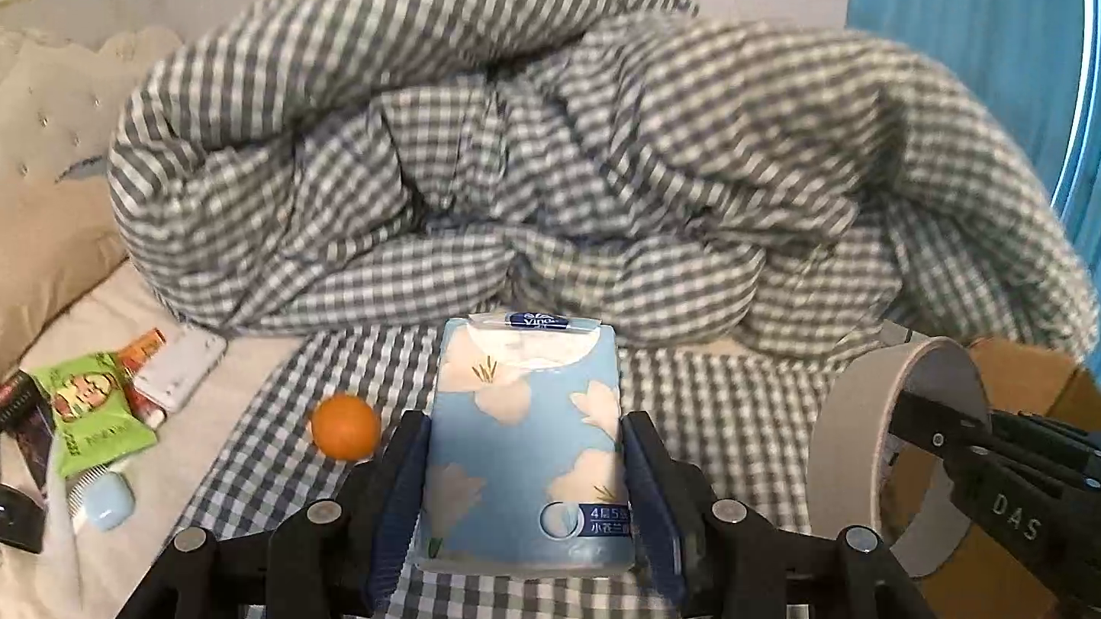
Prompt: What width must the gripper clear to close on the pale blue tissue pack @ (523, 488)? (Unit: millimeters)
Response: Around 47 mm.

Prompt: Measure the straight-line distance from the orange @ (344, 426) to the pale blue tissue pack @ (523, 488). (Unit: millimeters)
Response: Around 270 mm.

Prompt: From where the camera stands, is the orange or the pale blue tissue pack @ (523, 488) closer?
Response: The pale blue tissue pack.

